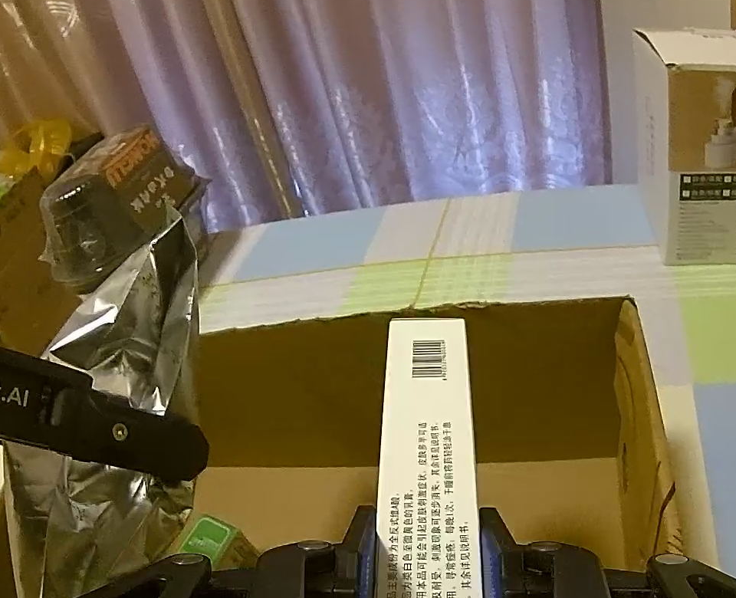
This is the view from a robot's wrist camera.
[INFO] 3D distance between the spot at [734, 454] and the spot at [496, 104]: 1.18 meters
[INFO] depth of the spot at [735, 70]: 0.31 meters
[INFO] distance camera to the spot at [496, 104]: 1.31 meters
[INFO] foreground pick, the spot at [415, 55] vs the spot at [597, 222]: the spot at [597, 222]
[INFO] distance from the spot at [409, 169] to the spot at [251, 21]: 0.56 meters
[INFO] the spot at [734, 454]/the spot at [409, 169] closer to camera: the spot at [734, 454]
